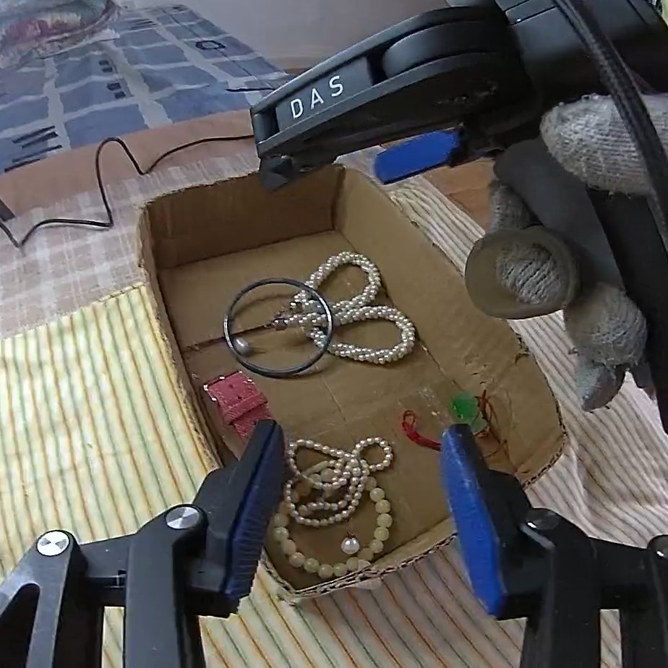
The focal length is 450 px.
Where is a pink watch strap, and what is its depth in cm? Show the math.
Location: (236, 403)
Opposite edges: (220, 416), (257, 387)
Size in the image = sqrt((257 - 220)^2 + (416 - 387)^2) = 47 px
Physical size ≈ 2.1 cm
Distance = focal length * physical size / size in the image = 450 * 2.1 / 47 = 20.1 cm
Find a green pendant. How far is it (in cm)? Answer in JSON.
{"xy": [458, 406], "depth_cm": 26.9}
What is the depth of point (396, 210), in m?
0.308
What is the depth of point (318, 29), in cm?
149.6
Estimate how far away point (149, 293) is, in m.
0.217
